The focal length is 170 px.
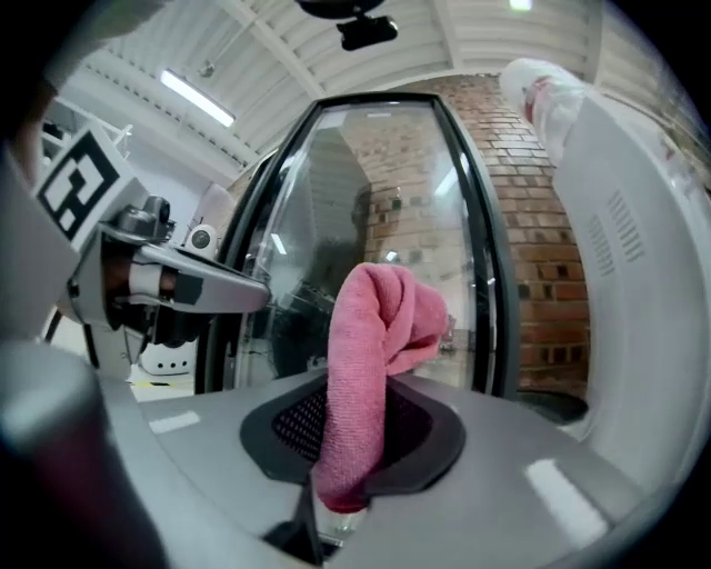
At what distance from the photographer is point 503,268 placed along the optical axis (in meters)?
0.147

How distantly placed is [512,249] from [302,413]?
2.082 ft

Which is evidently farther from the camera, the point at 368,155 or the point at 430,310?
the point at 368,155

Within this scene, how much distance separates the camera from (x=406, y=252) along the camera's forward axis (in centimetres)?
55.7

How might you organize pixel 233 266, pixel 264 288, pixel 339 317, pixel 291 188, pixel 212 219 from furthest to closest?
pixel 212 219 > pixel 291 188 > pixel 233 266 > pixel 264 288 > pixel 339 317

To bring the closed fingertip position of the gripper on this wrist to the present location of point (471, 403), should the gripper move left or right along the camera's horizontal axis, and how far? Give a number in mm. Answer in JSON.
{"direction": "right", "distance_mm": 52}

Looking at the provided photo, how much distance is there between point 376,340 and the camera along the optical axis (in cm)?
8.6

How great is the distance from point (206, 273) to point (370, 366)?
0.111 m

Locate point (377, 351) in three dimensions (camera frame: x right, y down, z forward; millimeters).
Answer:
(10, 34, 83)

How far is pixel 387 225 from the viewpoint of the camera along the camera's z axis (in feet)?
2.033

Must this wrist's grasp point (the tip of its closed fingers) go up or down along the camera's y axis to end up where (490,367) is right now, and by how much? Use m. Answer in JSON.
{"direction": "down", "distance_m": 0.031}

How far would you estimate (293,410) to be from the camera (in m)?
0.061

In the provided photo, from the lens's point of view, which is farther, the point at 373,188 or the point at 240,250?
the point at 373,188

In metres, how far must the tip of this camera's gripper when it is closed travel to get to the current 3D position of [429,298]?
0.071

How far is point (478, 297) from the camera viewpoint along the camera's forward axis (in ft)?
0.557

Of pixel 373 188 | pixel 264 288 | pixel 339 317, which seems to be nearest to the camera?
pixel 339 317

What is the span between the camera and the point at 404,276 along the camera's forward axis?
0.104 m

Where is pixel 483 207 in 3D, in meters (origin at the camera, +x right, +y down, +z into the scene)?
(0.162, -0.103, 0.176)

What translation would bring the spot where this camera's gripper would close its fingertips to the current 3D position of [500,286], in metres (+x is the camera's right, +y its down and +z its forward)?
(0.158, -0.053, 0.041)

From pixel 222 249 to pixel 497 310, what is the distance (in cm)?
68.8

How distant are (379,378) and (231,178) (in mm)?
3583

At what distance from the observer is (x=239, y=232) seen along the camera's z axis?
0.707ft

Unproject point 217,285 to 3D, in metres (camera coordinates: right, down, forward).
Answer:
(-0.092, -0.001, 0.090)

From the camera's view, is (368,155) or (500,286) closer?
(500,286)

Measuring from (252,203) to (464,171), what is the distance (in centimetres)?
34.1

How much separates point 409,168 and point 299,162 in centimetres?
57.4

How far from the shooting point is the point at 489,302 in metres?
0.157
